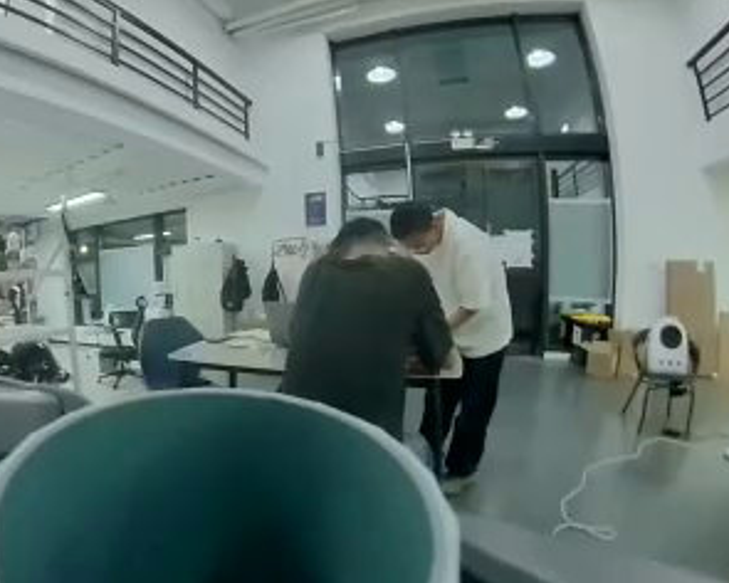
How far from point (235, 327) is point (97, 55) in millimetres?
3645

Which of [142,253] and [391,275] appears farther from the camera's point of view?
[142,253]

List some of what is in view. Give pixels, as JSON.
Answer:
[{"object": "grey cup", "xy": [206, 566]}]

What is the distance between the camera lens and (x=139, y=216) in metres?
5.142

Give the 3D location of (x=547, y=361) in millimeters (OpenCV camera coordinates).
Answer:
(2276, 811, 4726)

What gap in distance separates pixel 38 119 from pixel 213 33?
3236 mm

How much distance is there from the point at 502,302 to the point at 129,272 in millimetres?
5591

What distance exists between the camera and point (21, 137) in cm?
235.5

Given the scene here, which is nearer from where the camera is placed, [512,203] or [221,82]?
[221,82]

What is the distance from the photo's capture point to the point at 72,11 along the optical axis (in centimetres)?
204.3

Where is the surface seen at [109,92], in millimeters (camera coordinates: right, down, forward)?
(-1856, -1668, 2305)

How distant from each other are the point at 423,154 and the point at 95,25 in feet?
13.145

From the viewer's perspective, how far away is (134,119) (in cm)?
261.5

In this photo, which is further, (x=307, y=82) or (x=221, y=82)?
(x=307, y=82)

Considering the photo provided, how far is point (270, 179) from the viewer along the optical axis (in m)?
5.081

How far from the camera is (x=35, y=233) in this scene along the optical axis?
7.628 ft

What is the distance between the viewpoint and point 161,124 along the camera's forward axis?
2971mm

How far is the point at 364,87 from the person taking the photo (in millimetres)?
5108
